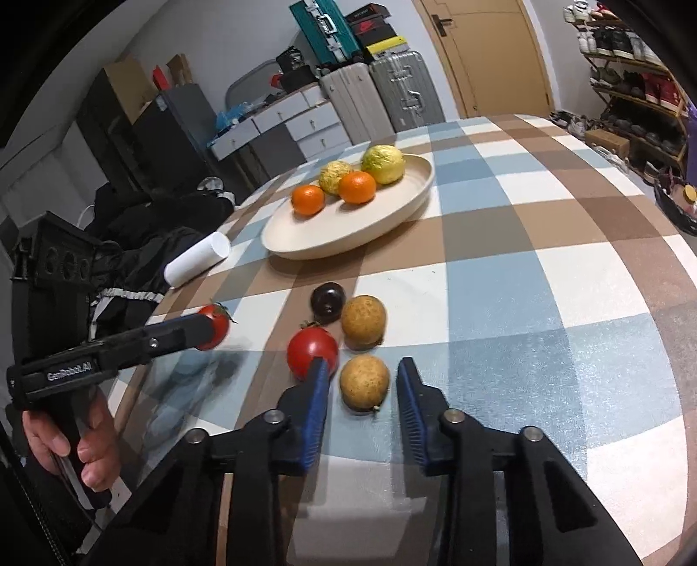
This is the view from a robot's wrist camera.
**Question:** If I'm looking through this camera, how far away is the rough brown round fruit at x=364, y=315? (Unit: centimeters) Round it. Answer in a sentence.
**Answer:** Measured from the camera, the rough brown round fruit at x=364, y=315 is 14 centimeters away.

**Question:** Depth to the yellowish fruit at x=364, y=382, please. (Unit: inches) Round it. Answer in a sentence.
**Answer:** The yellowish fruit at x=364, y=382 appears at a camera distance of 5 inches.

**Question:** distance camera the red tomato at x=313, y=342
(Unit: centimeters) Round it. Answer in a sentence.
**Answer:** From where the picture was taken, the red tomato at x=313, y=342 is about 14 centimeters away.

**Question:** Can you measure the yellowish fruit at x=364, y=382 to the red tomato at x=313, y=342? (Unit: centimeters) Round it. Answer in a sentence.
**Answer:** Between the yellowish fruit at x=364, y=382 and the red tomato at x=313, y=342, the distance is 4 centimeters.

